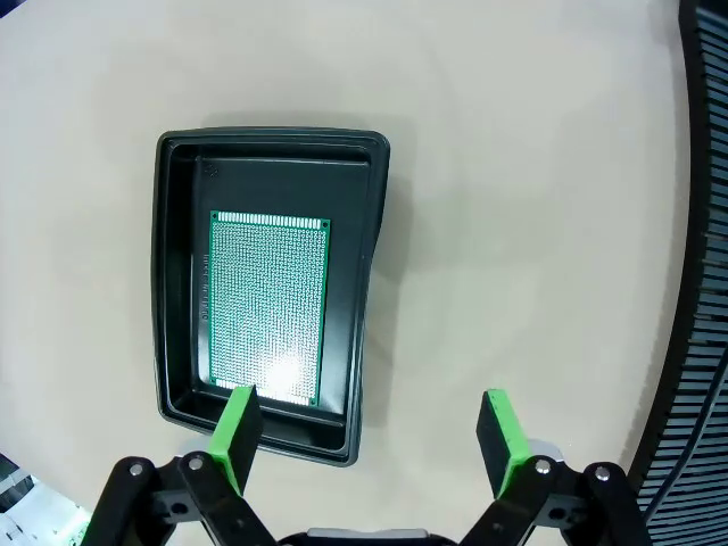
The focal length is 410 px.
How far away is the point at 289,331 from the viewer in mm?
250

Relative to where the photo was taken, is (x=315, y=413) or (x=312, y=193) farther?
(x=315, y=413)

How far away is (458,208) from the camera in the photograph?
0.22m

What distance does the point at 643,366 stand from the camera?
211mm

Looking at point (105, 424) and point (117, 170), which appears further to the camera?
point (105, 424)

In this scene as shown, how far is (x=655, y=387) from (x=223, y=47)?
0.36 meters

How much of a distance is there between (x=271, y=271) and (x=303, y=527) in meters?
0.20

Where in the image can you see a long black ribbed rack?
(698,250)

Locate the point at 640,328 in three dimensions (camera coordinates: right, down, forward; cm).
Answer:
(17.0, 2.7, 20.7)

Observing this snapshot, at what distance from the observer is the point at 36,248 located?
0.29 m

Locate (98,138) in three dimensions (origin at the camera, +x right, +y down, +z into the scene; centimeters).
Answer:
(-20.6, -11.4, 25.6)

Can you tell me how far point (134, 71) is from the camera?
241 mm

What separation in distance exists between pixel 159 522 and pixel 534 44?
27.3cm

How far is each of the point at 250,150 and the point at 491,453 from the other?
204mm

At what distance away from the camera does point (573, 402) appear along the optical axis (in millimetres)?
224

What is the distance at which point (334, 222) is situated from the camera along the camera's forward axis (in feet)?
0.77

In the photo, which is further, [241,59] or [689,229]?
[241,59]

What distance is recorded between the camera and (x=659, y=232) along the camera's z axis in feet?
0.64
